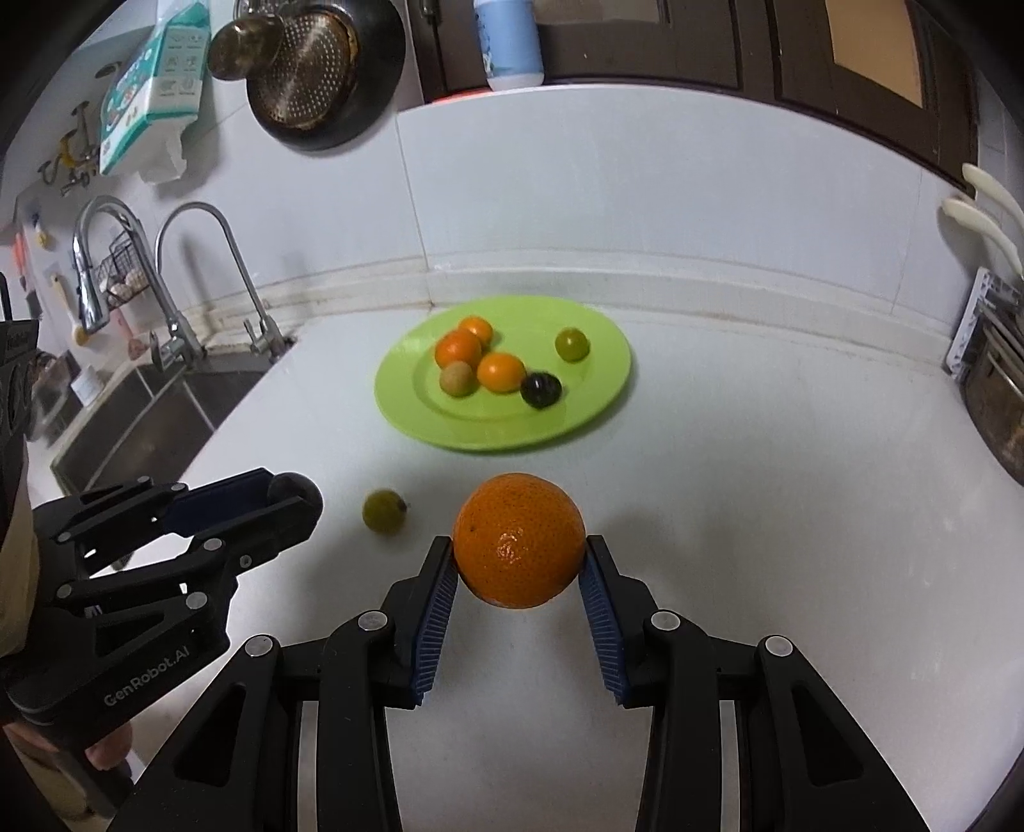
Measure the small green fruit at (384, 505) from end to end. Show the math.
Actual size ≈ 3.0 cm
Edges: (384, 488), (384, 536)
Size in the image = 536 − 488 = 48 px
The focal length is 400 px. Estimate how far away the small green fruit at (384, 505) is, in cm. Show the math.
Depth = focal length × actual size ÷ size in the image = 400 × 3.0 ÷ 48 = 25.0 cm
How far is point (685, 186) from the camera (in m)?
0.304
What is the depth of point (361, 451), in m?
0.296
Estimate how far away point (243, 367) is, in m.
0.480
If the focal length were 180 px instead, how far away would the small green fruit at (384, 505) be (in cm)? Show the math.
Depth = focal length × actual size ÷ size in the image = 180 × 3.0 ÷ 48 = 11.2 cm
